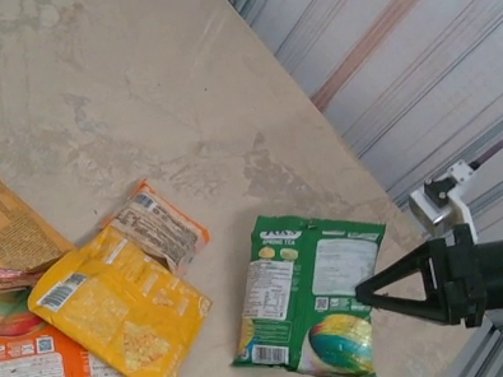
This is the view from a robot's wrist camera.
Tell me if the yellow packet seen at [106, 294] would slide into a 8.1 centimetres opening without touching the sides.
No
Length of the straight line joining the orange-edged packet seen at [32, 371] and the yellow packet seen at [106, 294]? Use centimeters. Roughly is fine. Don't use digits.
Eight centimetres
